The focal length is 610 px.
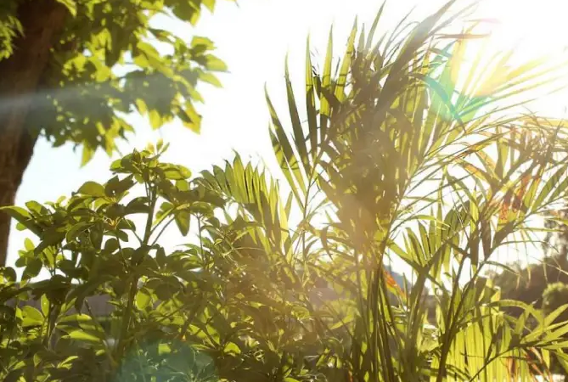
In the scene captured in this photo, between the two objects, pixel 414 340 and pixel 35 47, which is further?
pixel 35 47

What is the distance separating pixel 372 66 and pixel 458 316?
2.89 ft

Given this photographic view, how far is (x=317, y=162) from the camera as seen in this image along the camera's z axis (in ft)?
6.03

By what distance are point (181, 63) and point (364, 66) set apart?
327 cm

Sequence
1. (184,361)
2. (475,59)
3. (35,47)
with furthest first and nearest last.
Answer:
1. (35,47)
2. (475,59)
3. (184,361)

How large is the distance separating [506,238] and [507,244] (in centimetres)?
3

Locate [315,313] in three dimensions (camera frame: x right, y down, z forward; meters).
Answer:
(0.10, 0.38, 1.91)

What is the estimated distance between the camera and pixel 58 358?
154 centimetres

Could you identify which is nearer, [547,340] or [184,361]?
[184,361]

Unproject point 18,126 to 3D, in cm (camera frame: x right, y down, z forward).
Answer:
(-166, -40, 387)

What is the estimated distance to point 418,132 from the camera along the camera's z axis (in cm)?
179

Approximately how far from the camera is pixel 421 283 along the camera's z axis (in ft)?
6.28

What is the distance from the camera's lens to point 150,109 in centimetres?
473

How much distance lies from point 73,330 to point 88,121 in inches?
130

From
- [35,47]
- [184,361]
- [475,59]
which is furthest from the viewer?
[35,47]

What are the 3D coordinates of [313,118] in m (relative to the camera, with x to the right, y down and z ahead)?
(0.09, -0.22, 1.82)

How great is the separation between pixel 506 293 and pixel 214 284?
4.47 ft

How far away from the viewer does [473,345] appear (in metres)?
2.17

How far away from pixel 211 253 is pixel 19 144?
270 centimetres

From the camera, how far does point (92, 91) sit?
4618mm

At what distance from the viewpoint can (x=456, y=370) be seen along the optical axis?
2.03 metres

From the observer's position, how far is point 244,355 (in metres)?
1.76
